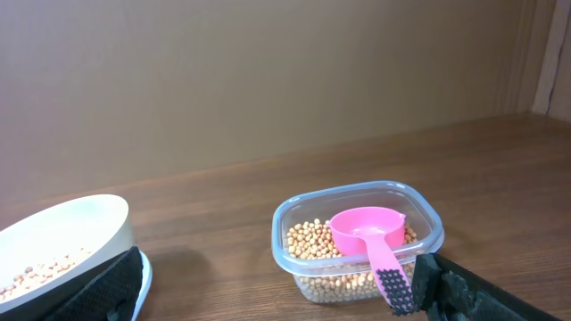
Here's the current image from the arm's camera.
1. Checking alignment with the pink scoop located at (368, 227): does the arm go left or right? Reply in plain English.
The pink scoop located at (368, 227) is positioned to the gripper's right.
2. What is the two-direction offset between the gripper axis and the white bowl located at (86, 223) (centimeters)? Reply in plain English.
To center the white bowl located at (86, 223) on the tool axis, the gripper moves 25.8 cm left and 16.0 cm down.
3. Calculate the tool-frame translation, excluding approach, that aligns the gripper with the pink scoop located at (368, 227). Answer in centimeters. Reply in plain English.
The in-plane displacement from the gripper axis to the pink scoop located at (368, 227) amounts to 9.4 cm right and 13.0 cm down.
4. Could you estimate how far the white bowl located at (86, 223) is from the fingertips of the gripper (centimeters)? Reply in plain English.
From the fingertips, the distance to the white bowl located at (86, 223) comes to 38.3 cm.
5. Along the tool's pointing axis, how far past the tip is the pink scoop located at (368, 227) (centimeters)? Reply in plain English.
To be level with the pink scoop located at (368, 227), the gripper must still advance 18.9 cm.
